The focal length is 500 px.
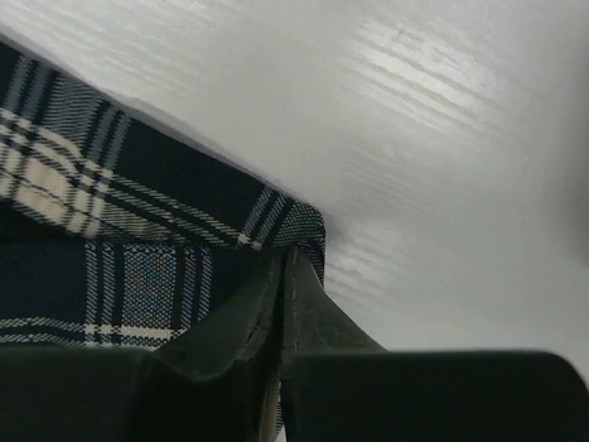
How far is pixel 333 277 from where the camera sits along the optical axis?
0.16 meters

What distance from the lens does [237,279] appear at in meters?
0.15

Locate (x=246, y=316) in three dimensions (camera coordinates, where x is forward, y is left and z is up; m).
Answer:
(0.094, 0.009, -0.018)

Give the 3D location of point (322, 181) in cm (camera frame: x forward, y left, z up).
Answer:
(15.1, -0.9, 1.2)

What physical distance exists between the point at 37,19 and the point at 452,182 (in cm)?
12.9

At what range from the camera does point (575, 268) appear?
0.16 meters

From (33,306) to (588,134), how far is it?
17.4cm

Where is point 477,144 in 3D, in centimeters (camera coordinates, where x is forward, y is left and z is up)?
(14.7, -5.5, 2.3)

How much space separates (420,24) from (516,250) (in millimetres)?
78

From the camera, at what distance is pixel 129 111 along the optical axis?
14.4cm

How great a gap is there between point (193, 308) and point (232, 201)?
0.113 feet

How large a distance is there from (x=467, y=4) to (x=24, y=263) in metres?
0.15

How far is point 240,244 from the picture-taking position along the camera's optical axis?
150 mm

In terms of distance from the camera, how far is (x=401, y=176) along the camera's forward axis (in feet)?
0.49

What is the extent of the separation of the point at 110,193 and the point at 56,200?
0.053 ft

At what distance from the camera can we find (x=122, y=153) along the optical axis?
144mm

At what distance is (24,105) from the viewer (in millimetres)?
140

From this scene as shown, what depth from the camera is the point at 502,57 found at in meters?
0.14
